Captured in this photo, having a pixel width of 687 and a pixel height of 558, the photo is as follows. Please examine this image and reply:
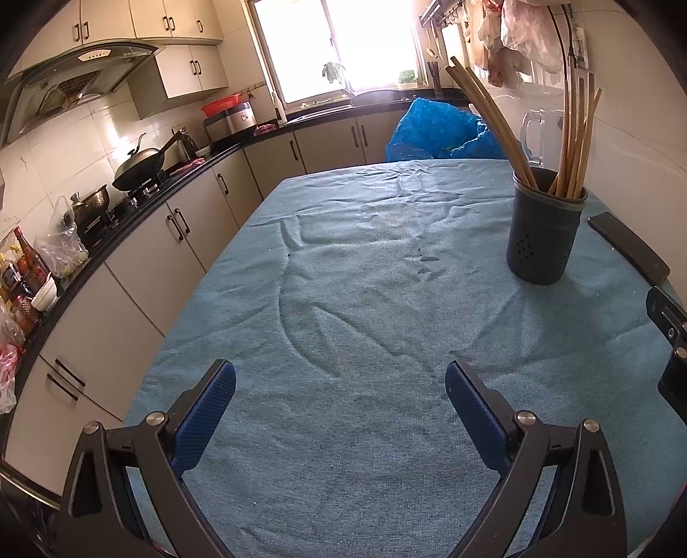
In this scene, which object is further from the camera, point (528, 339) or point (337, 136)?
point (337, 136)

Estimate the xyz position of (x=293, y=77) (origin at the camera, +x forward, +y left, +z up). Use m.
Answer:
(1.575, 0.375, 1.654)

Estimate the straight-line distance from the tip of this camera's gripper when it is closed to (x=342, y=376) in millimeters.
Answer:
80

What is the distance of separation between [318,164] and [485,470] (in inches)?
63.28

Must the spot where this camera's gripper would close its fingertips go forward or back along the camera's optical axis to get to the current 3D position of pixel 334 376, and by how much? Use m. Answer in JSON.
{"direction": "forward", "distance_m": 0.073}

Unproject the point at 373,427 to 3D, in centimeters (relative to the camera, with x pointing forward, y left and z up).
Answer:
(16.5, -2.3, -9.8)

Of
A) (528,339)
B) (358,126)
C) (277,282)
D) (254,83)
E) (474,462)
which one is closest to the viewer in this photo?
(474,462)

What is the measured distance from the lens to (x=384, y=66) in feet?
4.654

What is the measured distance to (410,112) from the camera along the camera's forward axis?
0.654 metres

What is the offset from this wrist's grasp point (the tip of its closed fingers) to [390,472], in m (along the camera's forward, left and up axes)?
(0.007, -0.032, -0.085)

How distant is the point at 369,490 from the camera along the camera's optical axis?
0.130 m

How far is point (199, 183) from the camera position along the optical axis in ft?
3.520

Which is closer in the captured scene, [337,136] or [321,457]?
[321,457]

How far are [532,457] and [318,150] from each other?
1607mm

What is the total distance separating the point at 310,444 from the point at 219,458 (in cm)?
7.8

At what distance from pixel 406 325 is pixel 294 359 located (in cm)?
10.3

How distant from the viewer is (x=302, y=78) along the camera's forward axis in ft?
5.164

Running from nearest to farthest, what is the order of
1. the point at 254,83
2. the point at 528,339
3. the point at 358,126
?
the point at 528,339, the point at 358,126, the point at 254,83

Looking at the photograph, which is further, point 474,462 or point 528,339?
point 528,339

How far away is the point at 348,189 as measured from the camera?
1.558ft

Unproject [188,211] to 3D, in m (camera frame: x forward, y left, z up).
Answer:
(1.017, 0.692, 0.341)

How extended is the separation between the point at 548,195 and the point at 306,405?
0.263 m

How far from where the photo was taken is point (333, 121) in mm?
1267

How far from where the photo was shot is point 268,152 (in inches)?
56.41

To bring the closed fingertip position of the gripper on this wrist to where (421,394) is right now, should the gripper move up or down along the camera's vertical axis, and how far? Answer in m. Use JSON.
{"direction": "down", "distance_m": 0.044}

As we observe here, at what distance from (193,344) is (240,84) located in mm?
2182

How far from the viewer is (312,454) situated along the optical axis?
15.7 centimetres
